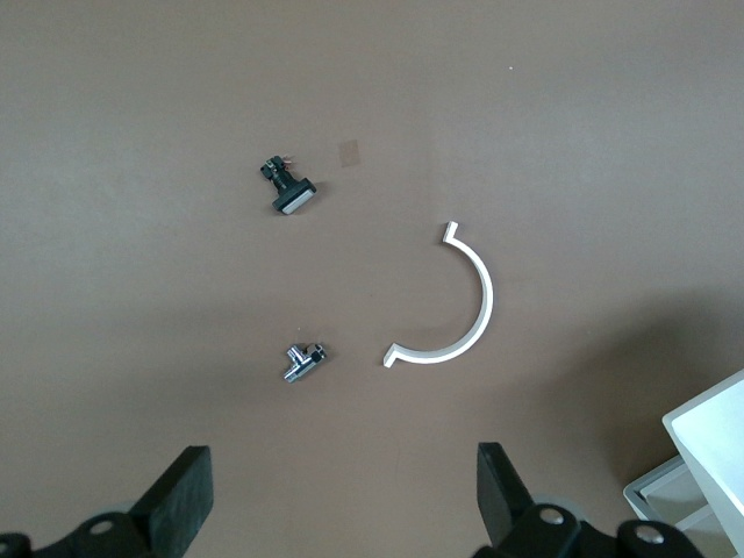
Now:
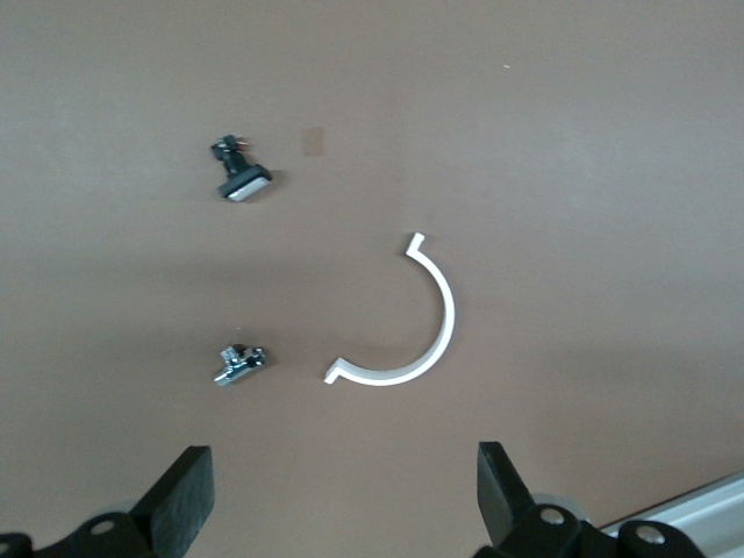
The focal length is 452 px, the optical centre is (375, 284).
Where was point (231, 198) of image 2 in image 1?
[283, 211]
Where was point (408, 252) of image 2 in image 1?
[445, 240]
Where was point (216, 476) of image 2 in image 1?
[292, 467]
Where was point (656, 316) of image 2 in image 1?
[670, 270]
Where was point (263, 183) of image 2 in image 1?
[310, 194]
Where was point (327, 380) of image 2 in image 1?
[386, 364]
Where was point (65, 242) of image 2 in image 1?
[136, 270]
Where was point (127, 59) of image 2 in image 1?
[178, 101]
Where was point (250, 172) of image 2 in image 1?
[298, 186]
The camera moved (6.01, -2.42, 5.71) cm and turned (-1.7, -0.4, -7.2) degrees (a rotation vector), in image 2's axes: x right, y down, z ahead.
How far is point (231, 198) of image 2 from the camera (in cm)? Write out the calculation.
In image 1: (283, 211)
Lens distortion: small
Corrected for the turn = (283, 211) rotated by (1.7, 0.4, 7.2) degrees = (297, 186)
Shift in x = 297 - 231 = 66 px
Pixels from centre = 297 - 375 = -78 px
Depth = (focal length * move right - pixels from centre * move ahead) / shift = (452 * 6.01 - (-78) * 5.71) / 66 = (2716.52 - (-445.38)) / 66 = 3161.9 / 66 = 47.9 cm
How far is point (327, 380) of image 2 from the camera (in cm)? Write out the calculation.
In image 1: (386, 364)
Lens distortion: small
Corrected for the turn = (386, 364) rotated by (1.7, 0.4, 7.2) degrees = (380, 351)
Shift in x = 380 - 327 = 53 px
Pixels from centre = 380 - 375 = 5 px
Depth = (focal length * move right - pixels from centre * move ahead) / shift = (452 * 6.01 - 5 * 5.71) / 53 = (2716.52 - 28.55) / 53 = 2687.97 / 53 = 50.7 cm
